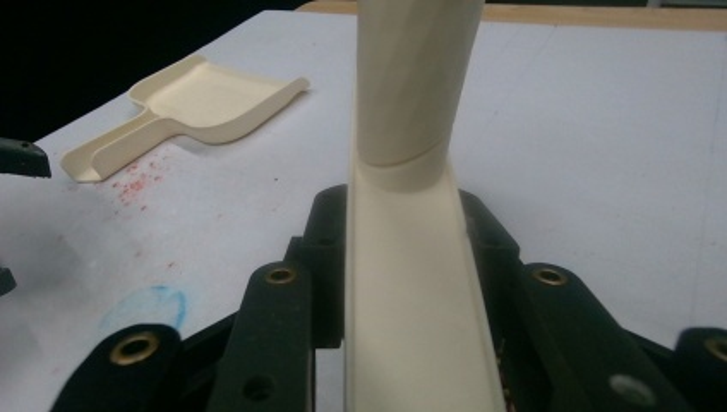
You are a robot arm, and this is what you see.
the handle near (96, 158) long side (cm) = 8.6
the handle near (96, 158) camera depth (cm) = 28.6
